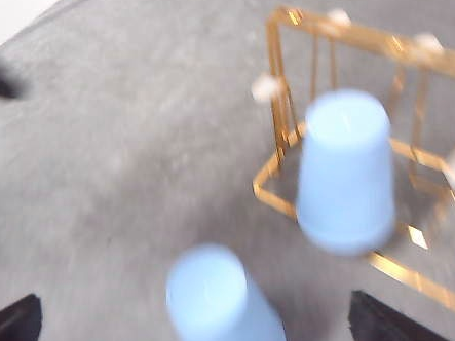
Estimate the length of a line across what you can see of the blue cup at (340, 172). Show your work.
Real size ~ 6.9 cm
Edge pixels: (300, 172), (392, 172)
Size in the image = 392 - 300 = 92 px
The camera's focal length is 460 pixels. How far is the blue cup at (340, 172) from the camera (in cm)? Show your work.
Distance from the camera = focal length * real size / size in the image = 460 * 6.9 / 92 = 34.5 cm
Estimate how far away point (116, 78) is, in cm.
68.8
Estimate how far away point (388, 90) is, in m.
0.545
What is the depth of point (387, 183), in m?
0.358
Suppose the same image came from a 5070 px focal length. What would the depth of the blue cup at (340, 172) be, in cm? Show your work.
Distance from the camera = focal length * real size / size in the image = 5070 * 6.9 / 92 = 380.2 cm
